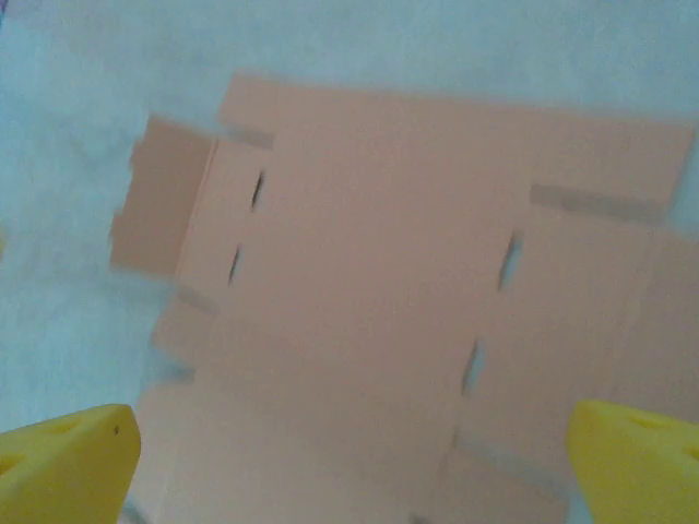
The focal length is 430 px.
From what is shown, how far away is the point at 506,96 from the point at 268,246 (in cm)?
14.1

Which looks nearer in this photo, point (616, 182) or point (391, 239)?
point (616, 182)

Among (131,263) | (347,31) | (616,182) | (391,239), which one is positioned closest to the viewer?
(616,182)

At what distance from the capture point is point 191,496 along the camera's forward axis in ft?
0.80

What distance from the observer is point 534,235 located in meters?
0.17

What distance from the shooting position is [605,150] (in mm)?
162

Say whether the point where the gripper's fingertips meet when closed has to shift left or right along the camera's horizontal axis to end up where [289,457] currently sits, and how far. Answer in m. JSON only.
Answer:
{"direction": "left", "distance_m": 0.029}

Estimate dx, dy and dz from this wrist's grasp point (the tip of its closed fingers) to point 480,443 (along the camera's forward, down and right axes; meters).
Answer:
(0.078, 0.037, 0.053)

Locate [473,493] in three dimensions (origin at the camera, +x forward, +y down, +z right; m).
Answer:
(0.169, 0.091, 0.051)

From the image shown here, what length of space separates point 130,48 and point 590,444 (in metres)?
0.40

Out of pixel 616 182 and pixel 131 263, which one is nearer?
pixel 616 182

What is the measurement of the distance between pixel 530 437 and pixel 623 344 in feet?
0.16

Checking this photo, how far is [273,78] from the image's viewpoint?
0.845ft

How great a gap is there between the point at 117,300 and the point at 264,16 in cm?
21.8

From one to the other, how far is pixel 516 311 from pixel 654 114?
8.8 cm

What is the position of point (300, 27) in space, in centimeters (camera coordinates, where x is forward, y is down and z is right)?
(25.2, -14.0, -2.6)

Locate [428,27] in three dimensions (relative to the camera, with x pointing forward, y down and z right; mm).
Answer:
(209, -115, 41)

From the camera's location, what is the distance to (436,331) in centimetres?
18.6

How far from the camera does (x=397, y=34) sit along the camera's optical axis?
21.7 centimetres

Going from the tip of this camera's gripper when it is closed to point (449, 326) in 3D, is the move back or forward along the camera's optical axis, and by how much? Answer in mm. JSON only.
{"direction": "forward", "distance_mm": 90}

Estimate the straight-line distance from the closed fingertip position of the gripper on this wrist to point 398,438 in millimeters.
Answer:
106

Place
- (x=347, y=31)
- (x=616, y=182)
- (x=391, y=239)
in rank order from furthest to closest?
1. (x=347, y=31)
2. (x=391, y=239)
3. (x=616, y=182)

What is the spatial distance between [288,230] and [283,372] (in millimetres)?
76

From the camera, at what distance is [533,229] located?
0.17 m

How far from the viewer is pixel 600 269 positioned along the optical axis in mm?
158

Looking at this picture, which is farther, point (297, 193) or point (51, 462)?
point (297, 193)

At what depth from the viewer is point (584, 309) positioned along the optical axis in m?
0.16
